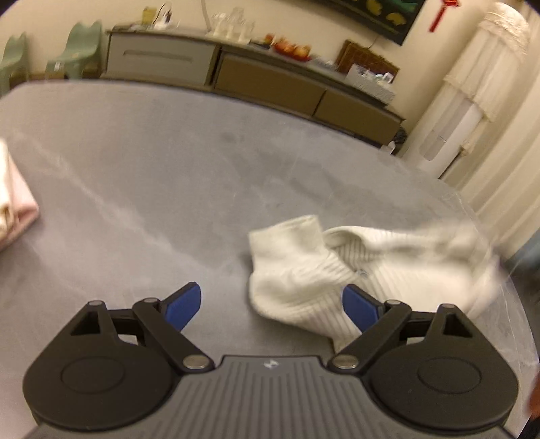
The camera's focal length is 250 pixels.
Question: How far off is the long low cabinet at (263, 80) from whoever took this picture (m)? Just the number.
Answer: 1.127

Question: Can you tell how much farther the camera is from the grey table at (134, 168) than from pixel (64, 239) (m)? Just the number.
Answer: 0.077

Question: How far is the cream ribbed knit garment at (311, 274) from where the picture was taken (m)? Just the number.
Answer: 0.173

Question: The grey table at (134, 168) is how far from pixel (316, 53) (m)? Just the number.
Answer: 1.588

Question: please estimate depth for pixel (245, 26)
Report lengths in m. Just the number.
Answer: 1.004

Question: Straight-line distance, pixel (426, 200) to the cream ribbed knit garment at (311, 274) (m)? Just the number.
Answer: 0.373

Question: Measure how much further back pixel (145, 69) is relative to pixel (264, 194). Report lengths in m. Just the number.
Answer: 0.742

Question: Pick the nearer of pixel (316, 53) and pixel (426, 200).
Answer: pixel (426, 200)

